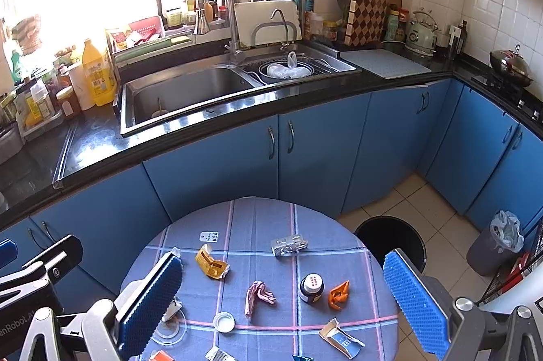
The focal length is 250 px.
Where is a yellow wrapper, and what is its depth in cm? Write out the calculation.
Location: (211, 264)
Opposite edges: (198, 250), (225, 278)
Apparent size = √((225 − 198)² + (278 − 250)²) = 39 px
Physical size ≈ 7.8 cm
Distance = focal length × physical size ÷ apparent size = 250 × 7.8 ÷ 39 = 50.0 cm
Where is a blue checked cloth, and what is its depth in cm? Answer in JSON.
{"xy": [266, 215], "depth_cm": 60.0}
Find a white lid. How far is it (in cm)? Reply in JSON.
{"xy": [224, 321], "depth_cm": 41.5}
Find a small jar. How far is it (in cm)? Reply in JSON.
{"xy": [312, 288], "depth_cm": 40.6}
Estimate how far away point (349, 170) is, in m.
1.042
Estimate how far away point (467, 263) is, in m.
1.087
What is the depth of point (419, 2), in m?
1.147
